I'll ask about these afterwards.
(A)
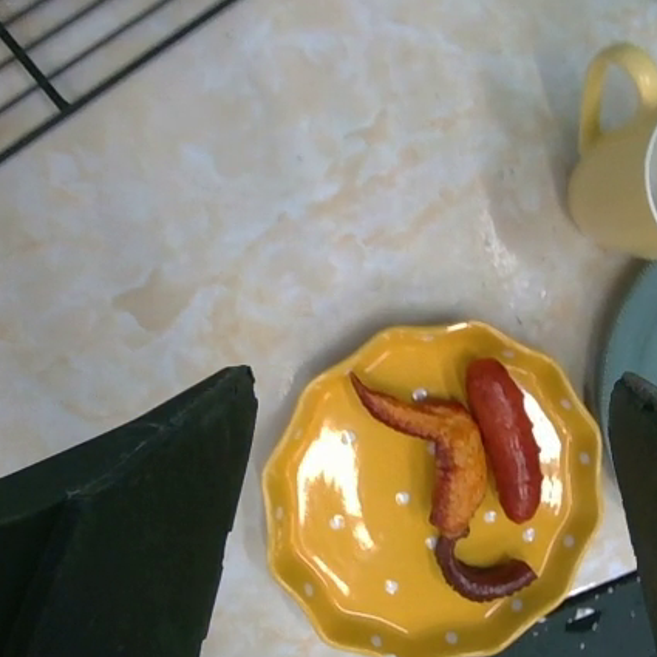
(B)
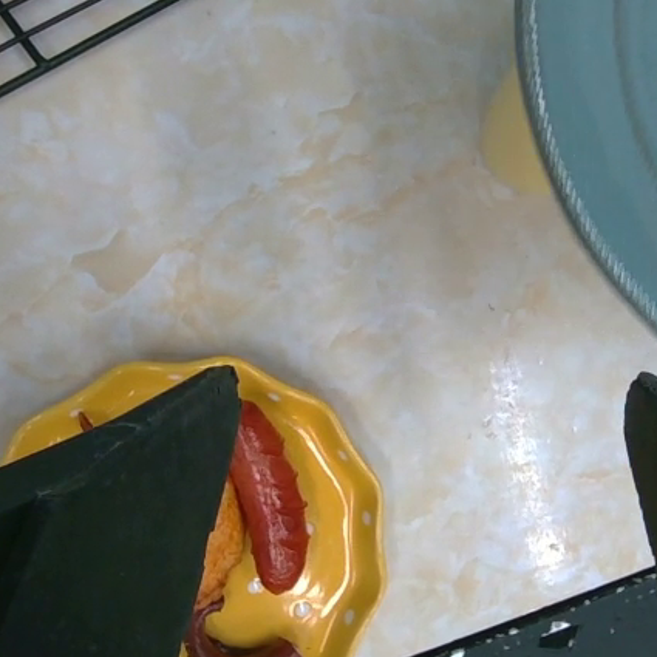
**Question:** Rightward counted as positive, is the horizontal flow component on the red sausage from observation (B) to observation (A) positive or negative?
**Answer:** Positive

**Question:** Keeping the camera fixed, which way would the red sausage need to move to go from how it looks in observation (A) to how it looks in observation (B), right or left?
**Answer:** Left

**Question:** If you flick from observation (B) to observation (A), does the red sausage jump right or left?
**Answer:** Right

